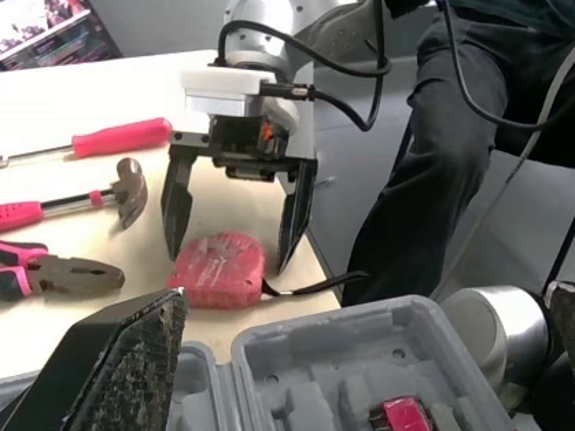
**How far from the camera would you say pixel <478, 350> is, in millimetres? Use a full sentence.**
From the lens, pixel <478, 350> is about 376 millimetres away.

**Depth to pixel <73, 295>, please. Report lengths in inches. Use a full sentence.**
Pixel <73, 295> sits 13.3 inches from the camera.

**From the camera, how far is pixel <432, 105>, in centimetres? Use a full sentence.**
Seen from the camera, pixel <432, 105> lies at a depth of 94.5 centimetres.

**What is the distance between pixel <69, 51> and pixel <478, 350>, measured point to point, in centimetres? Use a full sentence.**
Pixel <478, 350> lies at a distance from pixel <69, 51> of about 86.5 centimetres.

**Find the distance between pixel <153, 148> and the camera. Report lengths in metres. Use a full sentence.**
Pixel <153, 148> sits 0.480 metres from the camera.

